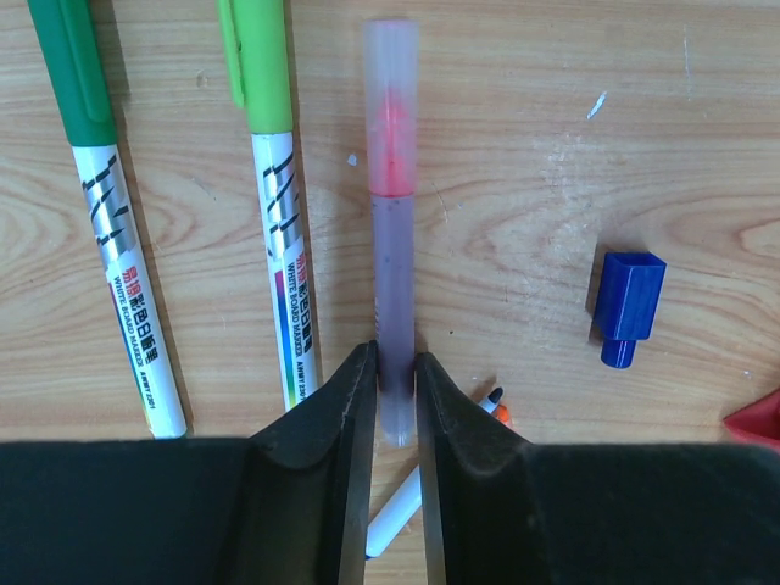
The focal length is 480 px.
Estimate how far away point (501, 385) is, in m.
0.155
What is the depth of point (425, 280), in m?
0.140
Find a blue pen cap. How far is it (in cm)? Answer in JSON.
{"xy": [631, 277], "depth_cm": 12.7}
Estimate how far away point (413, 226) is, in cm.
13.3
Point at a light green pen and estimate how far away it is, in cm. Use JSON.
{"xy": [252, 23], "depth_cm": 10.4}
